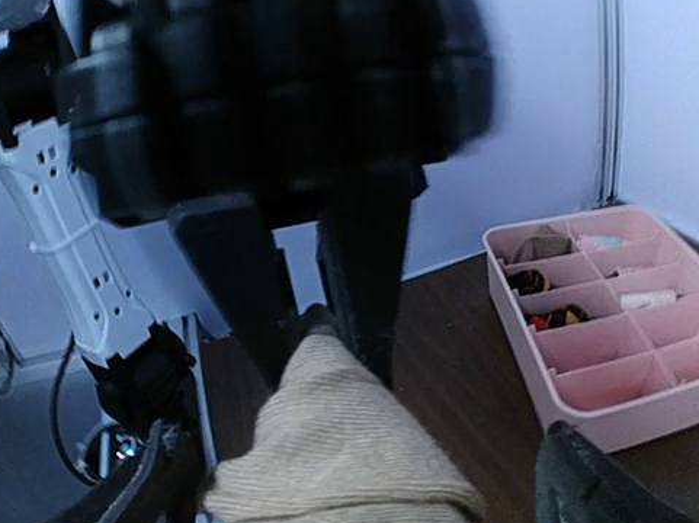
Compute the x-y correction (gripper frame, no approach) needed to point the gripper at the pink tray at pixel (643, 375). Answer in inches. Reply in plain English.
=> In the gripper frame, pointing the fingers straight at the pink tray at pixel (643, 375) calls for a shift of 10.4 inches right and 8.8 inches down.
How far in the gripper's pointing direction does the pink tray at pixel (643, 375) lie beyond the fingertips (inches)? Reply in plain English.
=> The gripper's remaining advance to be level with the pink tray is 8.7 inches.
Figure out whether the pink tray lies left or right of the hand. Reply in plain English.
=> To bring the tool in line with the pink tray, nudge it right.
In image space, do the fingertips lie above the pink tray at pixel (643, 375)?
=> No.
